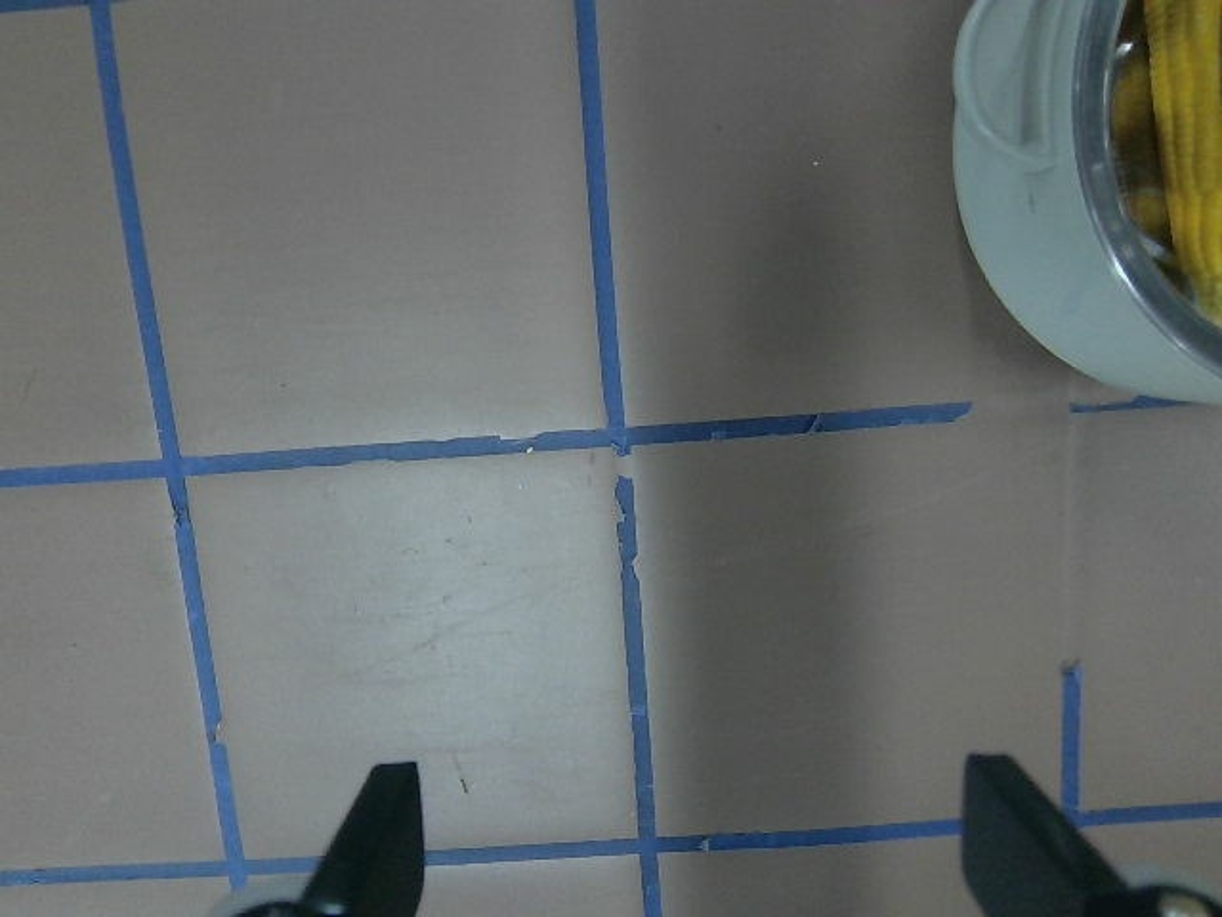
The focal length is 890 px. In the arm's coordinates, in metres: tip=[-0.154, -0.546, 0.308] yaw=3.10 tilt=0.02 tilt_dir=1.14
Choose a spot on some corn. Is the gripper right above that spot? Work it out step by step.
Corn: pixel (1180, 27)
Going straight down, the gripper lands at: (648, 492)
Gap right in the picture ~ 0.215 m
Gap up in the picture ~ 0.201 m
Picture right, in the arm's axes = (cos(yaw), sin(yaw)) = (cos(3.10), sin(3.10)) = (-0.999, 0.042)
Picture up, in the arm's axes = (-sin(yaw), cos(yaw)) = (-0.042, -0.999)
Move = gap right * picture right + gap up * picture up = 0.215 * (-0.999, 0.042) + 0.201 * (-0.042, -0.999) = (-0.223, -0.192) m
Goal = tip + move = (-0.154, -0.546) + (-0.223, -0.192) = (-0.377, -0.738) m
Length of the move = sqrt((-0.223)**2 + (-0.192)**2) = 0.294 m
Lined up (within 0.02 m)? 0.294 >= 0.02, so no
